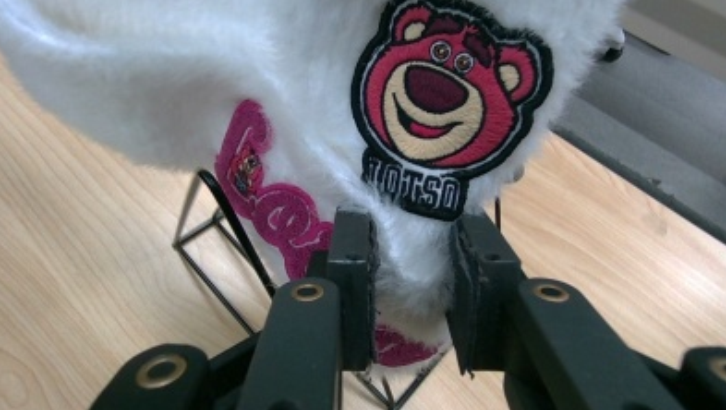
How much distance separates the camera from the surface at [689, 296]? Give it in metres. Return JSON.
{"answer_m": 0.330}
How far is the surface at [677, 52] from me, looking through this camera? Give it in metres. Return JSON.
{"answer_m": 1.062}
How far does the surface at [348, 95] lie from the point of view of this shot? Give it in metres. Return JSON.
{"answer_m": 0.084}
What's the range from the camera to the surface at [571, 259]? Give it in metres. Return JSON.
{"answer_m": 0.336}
